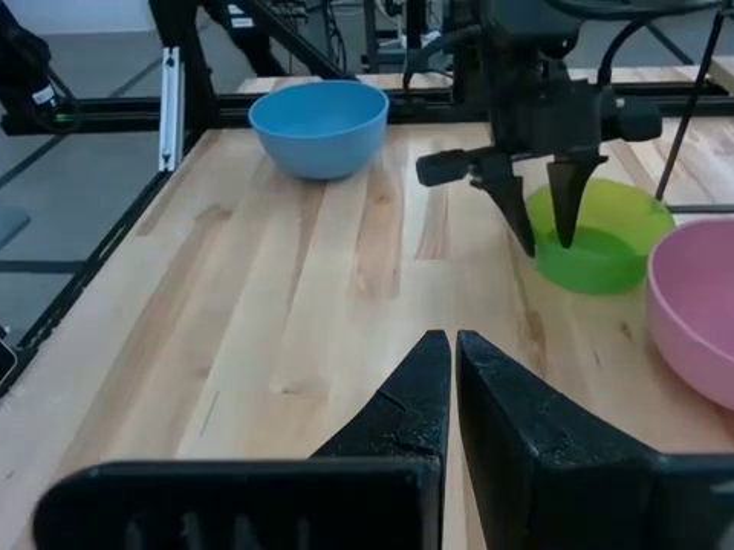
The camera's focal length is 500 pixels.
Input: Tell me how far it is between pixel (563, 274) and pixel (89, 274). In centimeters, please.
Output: 40.8 centimeters.
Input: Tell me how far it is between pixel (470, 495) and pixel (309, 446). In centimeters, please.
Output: 10.1 centimeters.
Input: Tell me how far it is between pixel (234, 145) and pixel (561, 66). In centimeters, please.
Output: 42.7 centimeters.
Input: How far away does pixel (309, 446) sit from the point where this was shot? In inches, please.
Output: 12.2 inches.
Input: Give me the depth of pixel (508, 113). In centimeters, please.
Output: 34.4 centimeters.
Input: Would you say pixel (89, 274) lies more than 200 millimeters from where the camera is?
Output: Yes.
